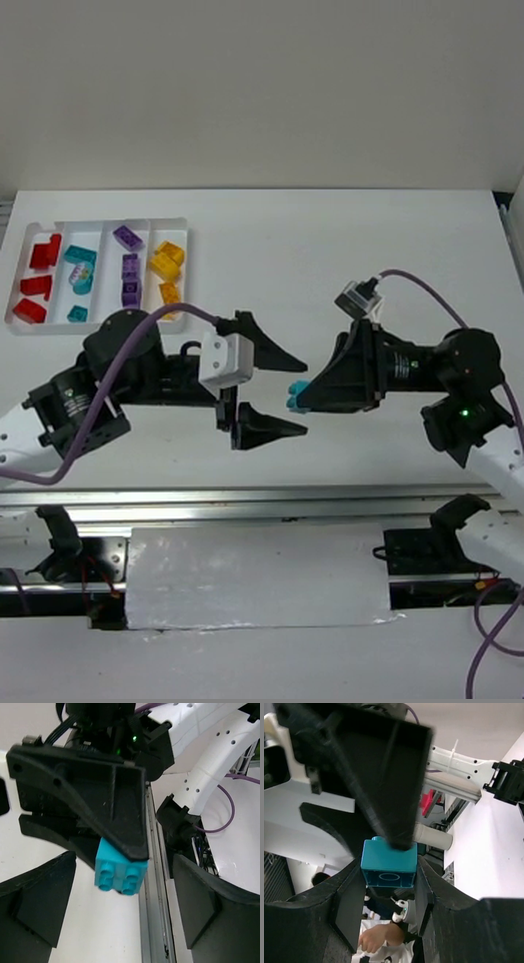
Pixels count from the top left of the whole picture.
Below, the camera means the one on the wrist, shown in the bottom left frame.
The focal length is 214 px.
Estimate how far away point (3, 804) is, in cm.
19.3
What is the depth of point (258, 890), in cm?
47.5
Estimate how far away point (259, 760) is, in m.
0.754
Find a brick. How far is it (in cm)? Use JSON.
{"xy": [121, 869], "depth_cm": 13.0}
